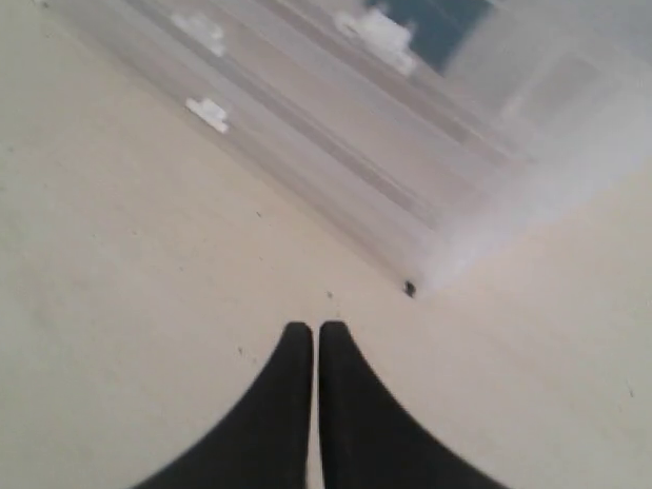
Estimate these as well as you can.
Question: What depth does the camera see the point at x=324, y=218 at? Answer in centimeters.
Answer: Approx. 33.7 centimeters

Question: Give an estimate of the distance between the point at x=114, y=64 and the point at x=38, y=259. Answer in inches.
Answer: Approx. 5.7 inches

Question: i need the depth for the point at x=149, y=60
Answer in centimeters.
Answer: Approx. 35.5 centimeters

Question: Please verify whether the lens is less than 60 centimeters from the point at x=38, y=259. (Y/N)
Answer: Y

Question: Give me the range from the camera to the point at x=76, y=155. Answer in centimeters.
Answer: Approx. 33.3 centimeters

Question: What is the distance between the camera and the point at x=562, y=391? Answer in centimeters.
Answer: Approx. 31.5 centimeters

